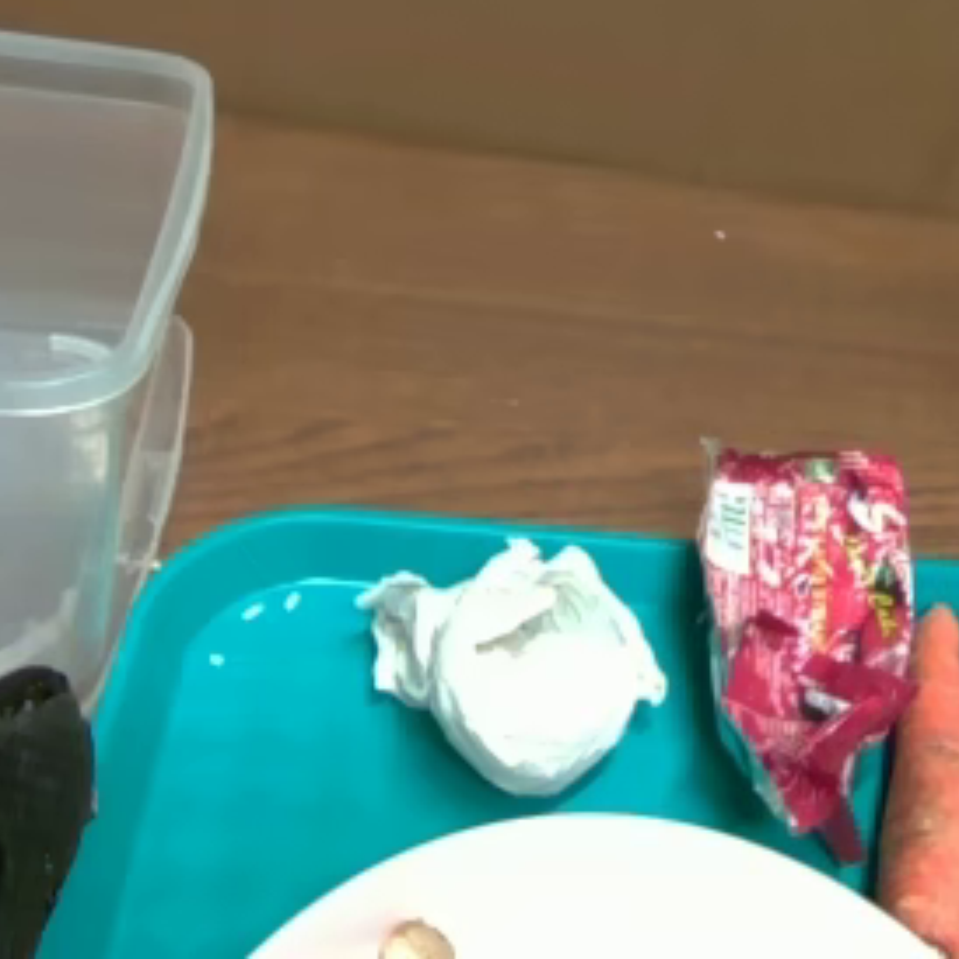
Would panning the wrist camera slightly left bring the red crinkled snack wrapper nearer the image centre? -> no
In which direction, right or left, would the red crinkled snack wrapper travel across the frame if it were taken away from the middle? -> right
